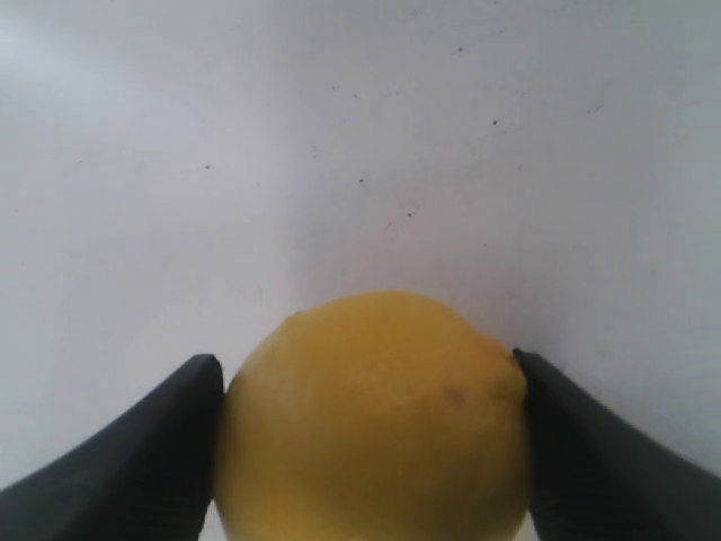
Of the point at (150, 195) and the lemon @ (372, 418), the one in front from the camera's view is the lemon @ (372, 418).
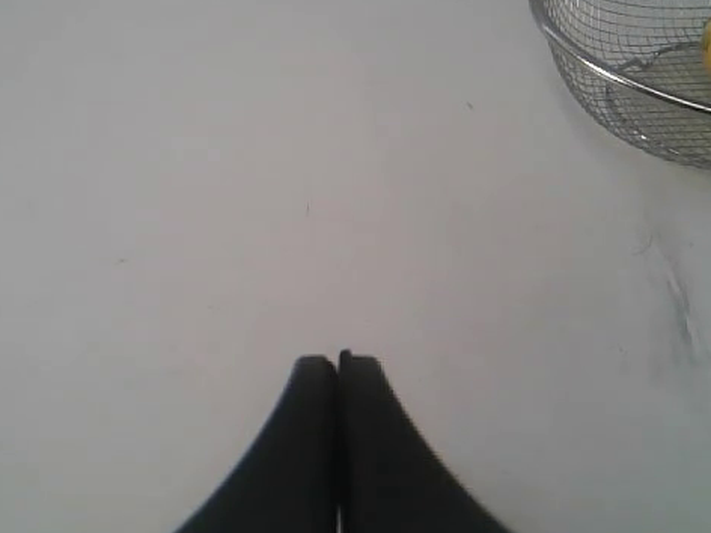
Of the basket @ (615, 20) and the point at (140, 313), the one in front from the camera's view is the point at (140, 313).
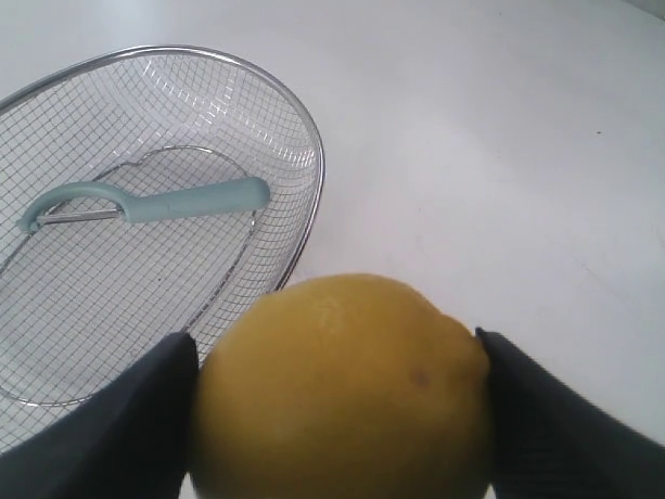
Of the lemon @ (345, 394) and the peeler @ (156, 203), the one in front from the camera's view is the lemon.
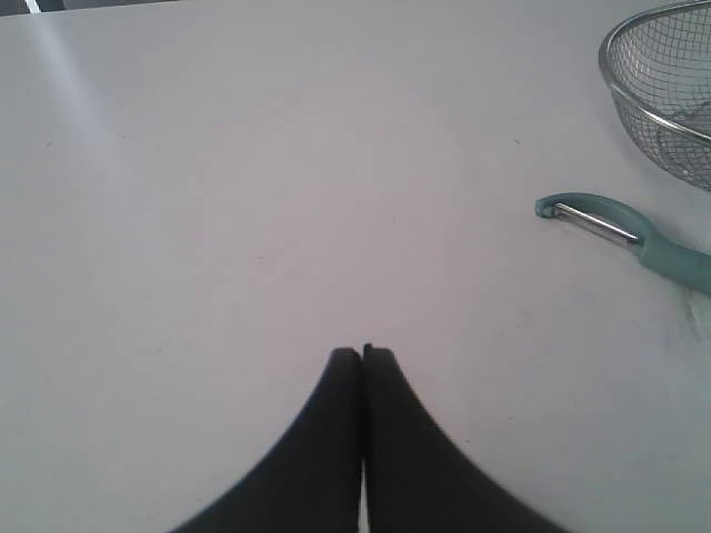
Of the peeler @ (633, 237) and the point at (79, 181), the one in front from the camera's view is the peeler @ (633, 237).
